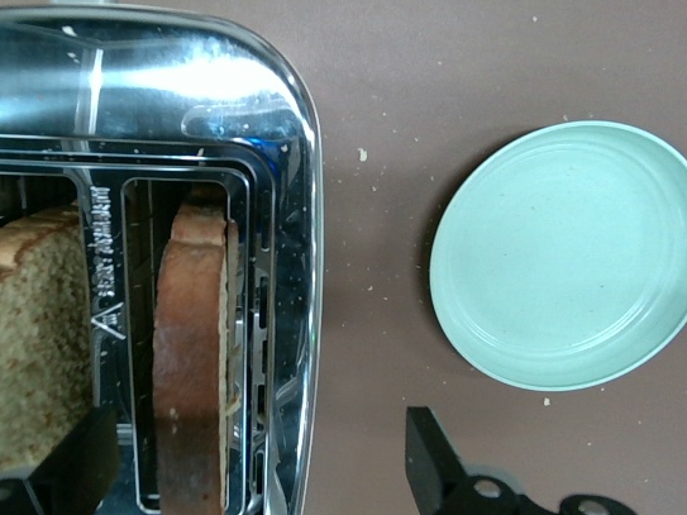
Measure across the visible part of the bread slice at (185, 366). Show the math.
Real size ≈ 2.0 cm
Edge pixels: (153, 366), (225, 367)
Size in the image = √((225 − 153)² + (367 − 366)²) = 72 px
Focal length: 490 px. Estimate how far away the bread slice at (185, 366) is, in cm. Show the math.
Distance from the camera = focal length × real size ÷ size in the image = 490 × 2.0 ÷ 72 = 13.6 cm
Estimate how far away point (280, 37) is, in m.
0.325
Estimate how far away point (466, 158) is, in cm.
34.5
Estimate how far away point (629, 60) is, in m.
0.330
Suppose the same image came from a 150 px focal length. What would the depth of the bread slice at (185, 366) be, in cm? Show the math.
Distance from the camera = focal length × real size ÷ size in the image = 150 × 2.0 ÷ 72 = 4.2 cm
